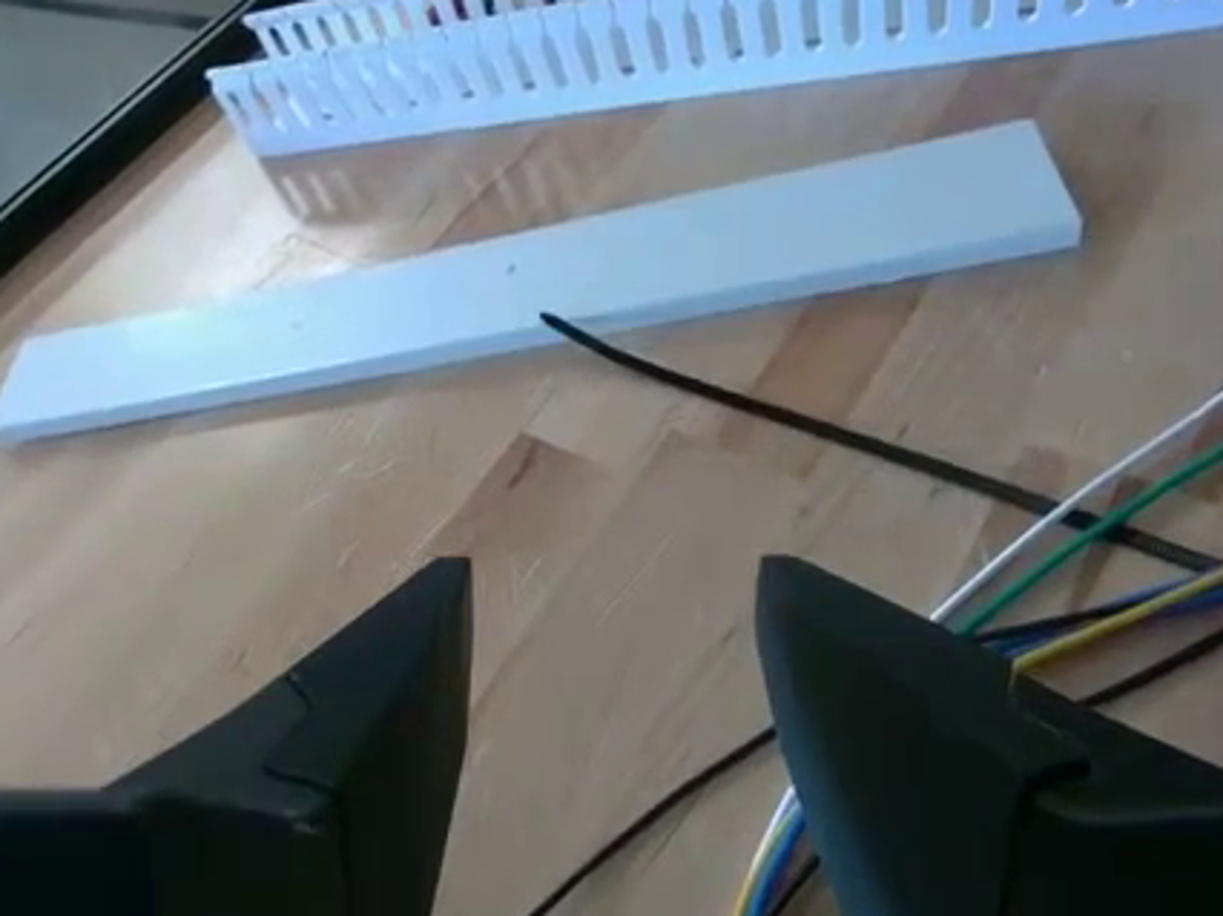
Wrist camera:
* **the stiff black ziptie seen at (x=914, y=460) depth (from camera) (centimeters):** 24.6
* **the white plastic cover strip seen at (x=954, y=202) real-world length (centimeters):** 39.5
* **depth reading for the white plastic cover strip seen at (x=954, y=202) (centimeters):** 28.6
